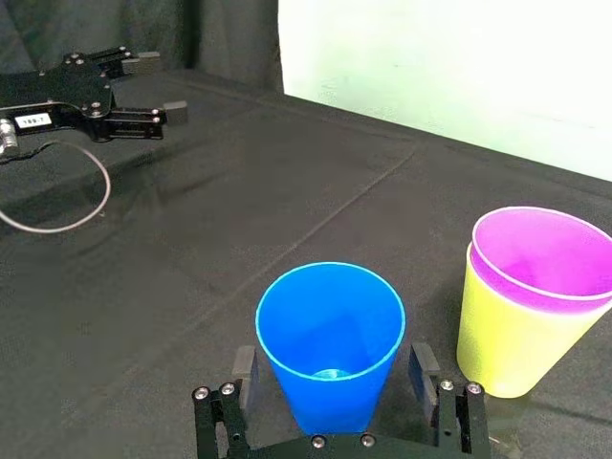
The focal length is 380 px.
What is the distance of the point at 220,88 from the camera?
663 millimetres

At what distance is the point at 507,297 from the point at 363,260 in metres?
0.15

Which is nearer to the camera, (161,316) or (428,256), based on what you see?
(161,316)

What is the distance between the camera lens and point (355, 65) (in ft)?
2.68

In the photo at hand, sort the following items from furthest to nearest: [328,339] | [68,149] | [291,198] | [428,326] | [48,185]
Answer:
1. [68,149]
2. [48,185]
3. [291,198]
4. [428,326]
5. [328,339]

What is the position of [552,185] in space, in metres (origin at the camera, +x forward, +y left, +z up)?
(0.376, -0.244, 0.051)

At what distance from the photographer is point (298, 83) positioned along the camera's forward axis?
95.4 cm

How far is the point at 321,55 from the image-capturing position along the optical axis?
0.86m

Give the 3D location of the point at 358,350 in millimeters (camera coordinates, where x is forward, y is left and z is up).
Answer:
(213, -27, -65)

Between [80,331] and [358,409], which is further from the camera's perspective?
[80,331]

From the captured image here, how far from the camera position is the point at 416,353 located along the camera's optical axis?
0.556 ft

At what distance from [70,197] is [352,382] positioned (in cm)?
39.1

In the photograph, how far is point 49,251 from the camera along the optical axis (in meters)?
0.33

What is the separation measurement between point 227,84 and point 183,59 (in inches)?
7.37

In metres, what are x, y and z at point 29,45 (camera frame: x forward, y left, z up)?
(0.623, 0.468, 0.318)

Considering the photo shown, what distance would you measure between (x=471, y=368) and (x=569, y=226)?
0.09m

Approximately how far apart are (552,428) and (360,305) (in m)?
0.12

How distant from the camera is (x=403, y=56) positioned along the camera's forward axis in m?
0.73

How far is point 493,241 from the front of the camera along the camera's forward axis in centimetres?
20.1

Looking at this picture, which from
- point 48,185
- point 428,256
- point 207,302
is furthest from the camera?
point 48,185

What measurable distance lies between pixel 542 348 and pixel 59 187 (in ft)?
1.55

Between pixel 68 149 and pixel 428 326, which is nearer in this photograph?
pixel 428 326

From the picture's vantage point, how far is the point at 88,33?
658 millimetres
